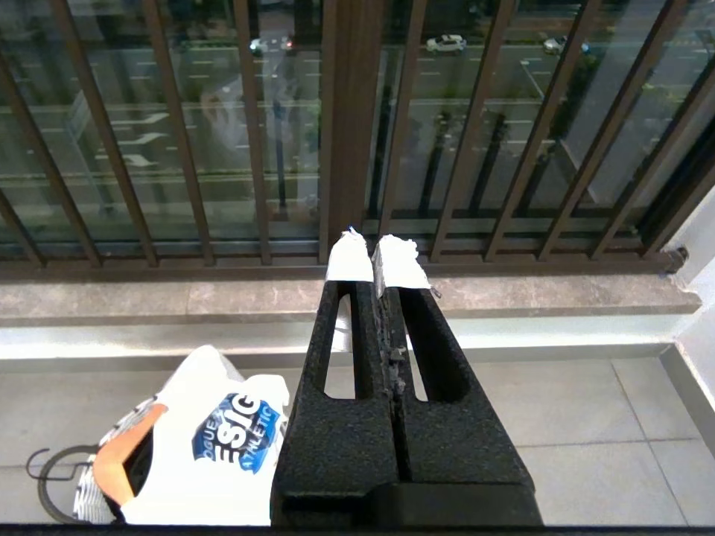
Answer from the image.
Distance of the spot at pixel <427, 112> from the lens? It's about 832 millimetres away.
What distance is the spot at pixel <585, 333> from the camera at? It's roughly 1244 millimetres from the lens.
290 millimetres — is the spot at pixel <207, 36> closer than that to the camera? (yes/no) No
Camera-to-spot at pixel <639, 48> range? 769 millimetres from the camera.
